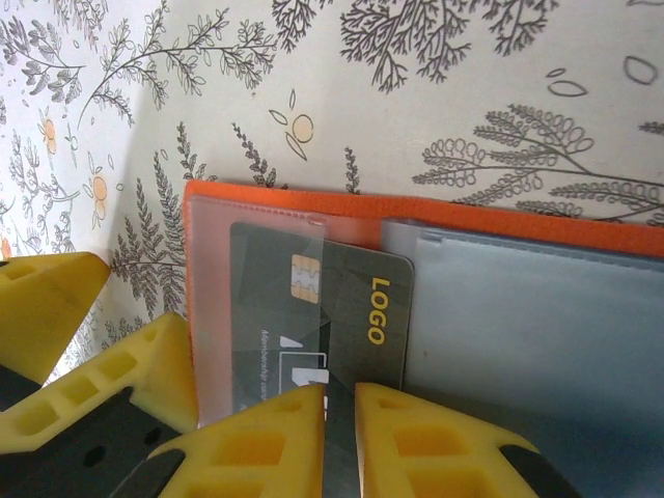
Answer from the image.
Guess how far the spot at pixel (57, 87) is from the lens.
19.6 centimeters
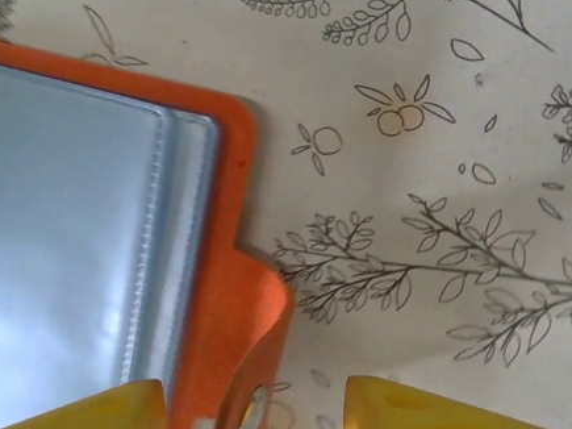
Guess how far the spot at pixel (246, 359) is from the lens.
10.4 centimeters
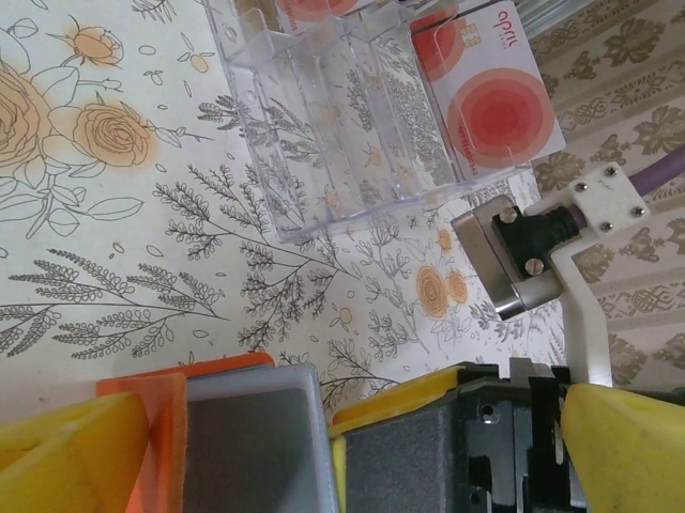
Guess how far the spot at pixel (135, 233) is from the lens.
15.8 centimeters
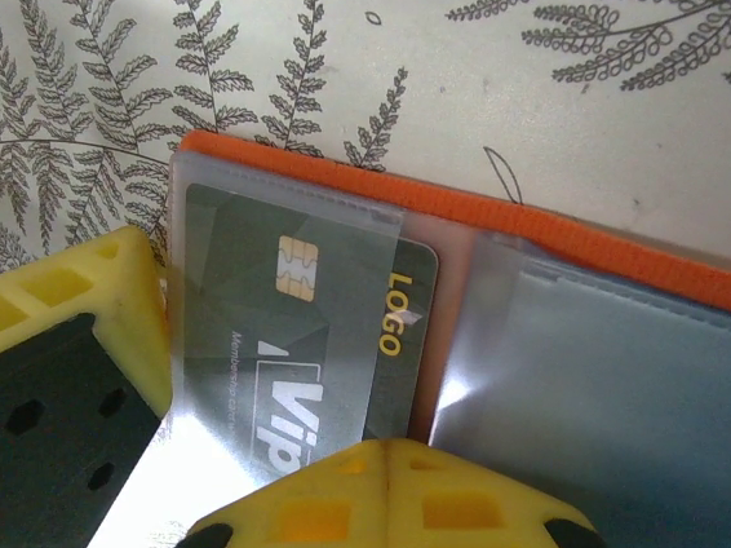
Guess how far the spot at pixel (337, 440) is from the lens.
10.7 centimeters
